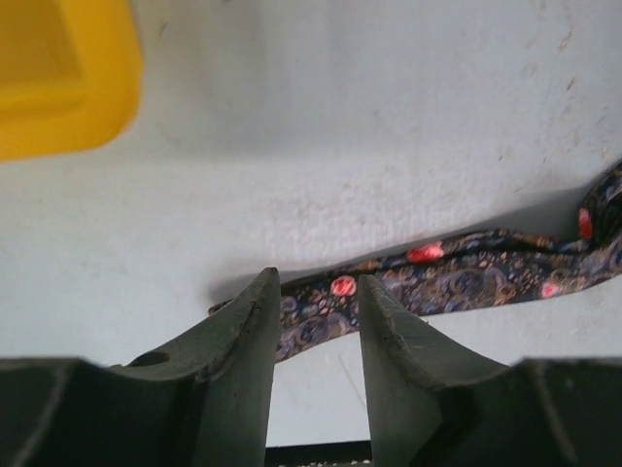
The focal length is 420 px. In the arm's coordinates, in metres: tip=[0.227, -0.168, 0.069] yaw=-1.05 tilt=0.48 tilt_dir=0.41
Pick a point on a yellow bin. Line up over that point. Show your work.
Yellow bin: at (25, 65)
Going straight down, the gripper lands at: (309, 220)
Offset right in the picture ≈ -0.115 m
Offset up in the picture ≈ 0.072 m
Picture right, in the arm's axes = (cos(yaw), sin(yaw)) = (cos(-1.05), sin(-1.05)) = (0.498, -0.867)
Picture up, in the arm's axes = (-sin(yaw), cos(yaw)) = (0.867, 0.498)
Move = offset right × picture right + offset up × picture up = -0.115 × (0.498, -0.867) + 0.072 × (0.867, 0.498) = (0.005, 0.136) m
New position = tip + move = (0.227, -0.168) + (0.005, 0.136) = (0.232, -0.032) m
Length of the move = √(0.005² + 0.136²) = 0.136 m
Lined up to begin with (within 0.02 m)? 0.136 ≥ 0.02, so no
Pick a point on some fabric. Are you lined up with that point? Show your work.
Fabric: at (480, 269)
Going straight down, the gripper lands at: (309, 220)
Offset right in the picture ≈ 0.089 m
Offset up in the picture ≈ -0.027 m
Picture right, in the arm's axes = (cos(yaw), sin(yaw)) = (cos(-1.05), sin(-1.05)) = (0.498, -0.867)
Picture up, in the arm's axes = (-sin(yaw), cos(yaw)) = (0.867, 0.498)
Move = offset right × picture right + offset up × picture up = 0.089 × (0.498, -0.867) + (-0.027) × (0.867, 0.498) = (0.021, -0.091) m
New position = tip + move = (0.227, -0.168) + (0.021, -0.091) = (0.248, -0.259) m
Length of the move = √(0.021² + (-0.091)²) = 0.093 m
Lined up (within 0.02 m)? 0.093 ≥ 0.02, so no
